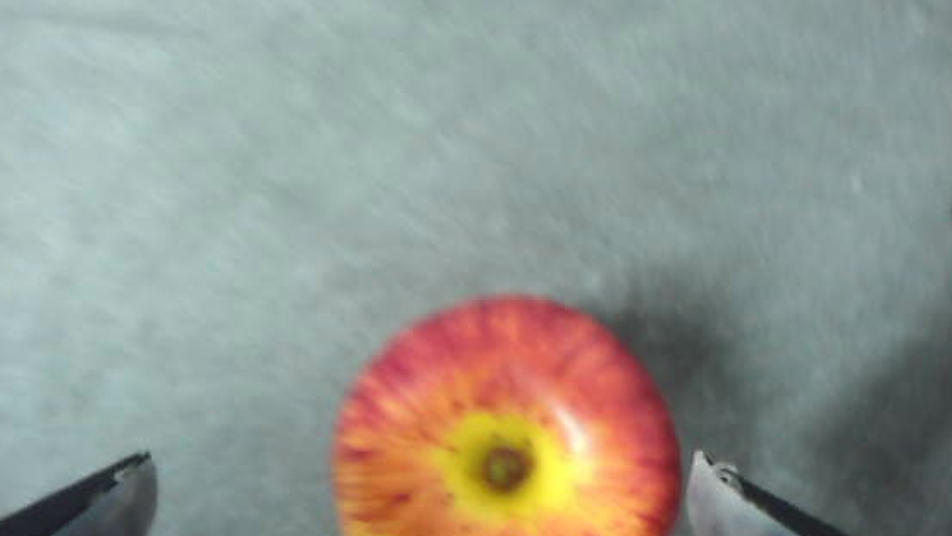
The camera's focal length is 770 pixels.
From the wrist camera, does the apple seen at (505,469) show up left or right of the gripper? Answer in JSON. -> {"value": "right"}
